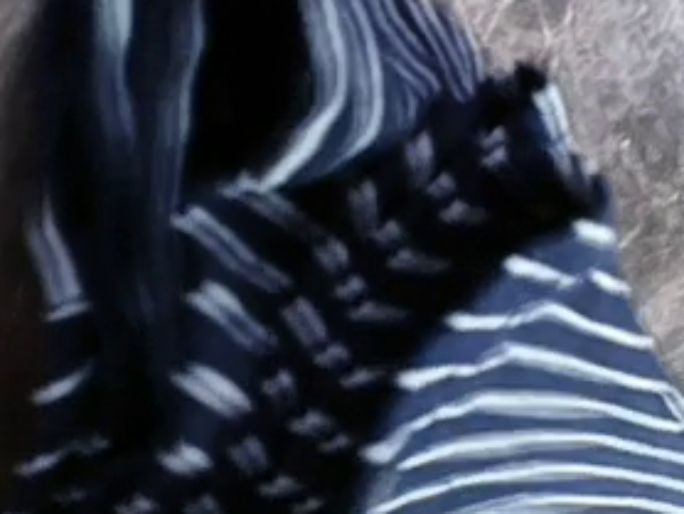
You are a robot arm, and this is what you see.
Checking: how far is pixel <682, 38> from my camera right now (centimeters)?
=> 16.2cm.
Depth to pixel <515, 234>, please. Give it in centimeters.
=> 8.6cm.
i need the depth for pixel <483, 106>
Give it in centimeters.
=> 8.9cm.
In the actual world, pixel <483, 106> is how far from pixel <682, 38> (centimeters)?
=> 9.6cm.
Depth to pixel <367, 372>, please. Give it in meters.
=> 0.079m.
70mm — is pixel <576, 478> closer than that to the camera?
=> No.
